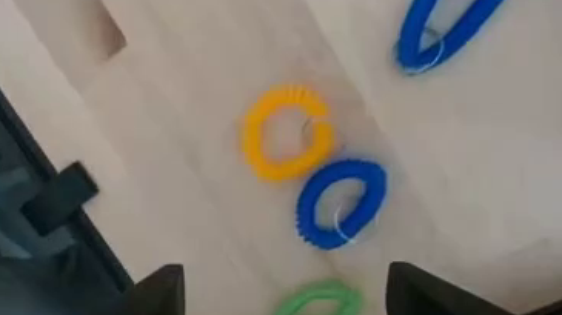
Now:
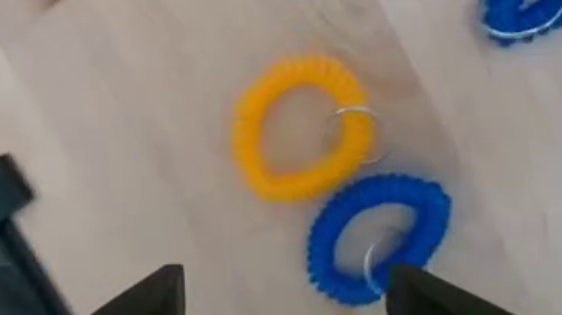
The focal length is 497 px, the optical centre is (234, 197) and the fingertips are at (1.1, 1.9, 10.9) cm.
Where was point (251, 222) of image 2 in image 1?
[254, 196]
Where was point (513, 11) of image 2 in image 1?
[414, 55]
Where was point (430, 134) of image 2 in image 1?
[372, 132]
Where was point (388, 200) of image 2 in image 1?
[347, 176]
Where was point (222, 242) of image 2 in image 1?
[235, 212]
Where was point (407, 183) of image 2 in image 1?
[358, 165]
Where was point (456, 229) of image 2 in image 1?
[391, 193]
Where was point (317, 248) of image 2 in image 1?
[303, 212]
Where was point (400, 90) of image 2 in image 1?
[350, 106]
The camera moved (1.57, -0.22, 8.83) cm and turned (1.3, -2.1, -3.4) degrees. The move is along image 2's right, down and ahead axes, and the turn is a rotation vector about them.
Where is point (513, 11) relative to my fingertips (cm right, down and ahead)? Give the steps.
In image 1: (414, 55)
Lens distortion: small
Without the rotation = (414, 55) rotated by (-1.3, 2.1, 3.4) degrees = (442, 77)
Disparity in x = 442 − 513 = -71 px
Pixels from centre = 442 − 234 = 208 px
Depth = (focal length × move right − pixels from centre × move ahead) ÷ disparity = (497 × 1.57 − 208 × 8.83) ÷ (-71) = (780.29 − 1836.64) ÷ (-71) = -1056.35 ÷ (-71) = 14.9 cm
Right of the camera = (x − centre x) × depth ÷ focal length = (513 − 234) × 14.9 ÷ 497 = 8.4 cm
Down from the camera = (y − centre y) × depth ÷ focal length = (11 − 197) × 14.9 ÷ 497 = -5.6 cm
From the fingertips = (right, down, depth) − fingertips = (8.4, -5.6, 14.9) − (1.1, 1.9, 10.9) = (7.3, -7.5, 4.0) cm
Between the fingers? no
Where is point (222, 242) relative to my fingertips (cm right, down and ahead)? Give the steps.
In image 1: (235, 212)
Lens distortion: small
Without the rotation = (235, 212) rotated by (-1.3, 2.1, 3.4) degrees = (252, 224)
Disparity in x = 252 − 222 = 30 px
Pixels from centre = 252 − 234 = 18 px
Depth = (focal length × move right − pixels from centre × move ahead) ÷ disparity = (497 × 1.57 − 18 × 8.83) ÷ 30 = (780.29 − 158.94) ÷ 30 = 621.35 ÷ 30 = 20.7 cm
Right of the camera = (x − centre x) × depth ÷ focal length = (222 − 234) × 20.7 ÷ 497 = -0.5 cm
Down from the camera = (y − centre y) × depth ÷ focal length = (242 − 197) × 20.7 ÷ 497 = 1.9 cm
From the fingertips = (right, down, depth) − fingertips = (-0.5, 1.9, 20.7) − (1.1, 1.9, 10.9) = (-1.6, 0.0, 9.8) cm
Between the fingers? no
